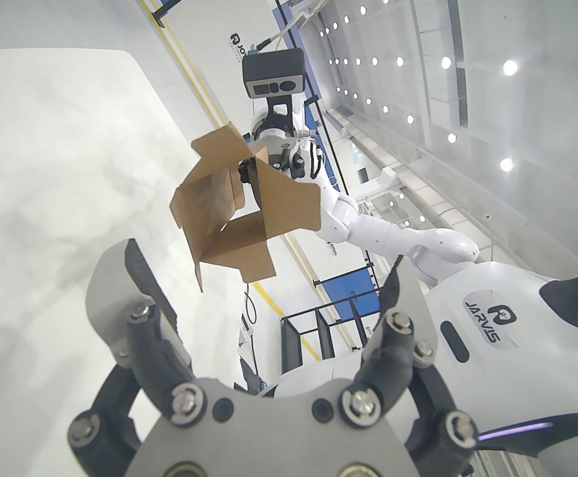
In this image, the depth of the surface at (282, 321) is roughly 2.4 m.
Of the pair the surface at (424, 134) and the surface at (43, 234), the one farther out is the surface at (424, 134).
Measured from the camera, the surface at (145, 37) is 1.9 m away.
Seen from the camera, the surface at (259, 7) lies at a depth of 2.2 m.
Seen from the camera, the surface at (174, 141) lies at a depth of 0.5 m.
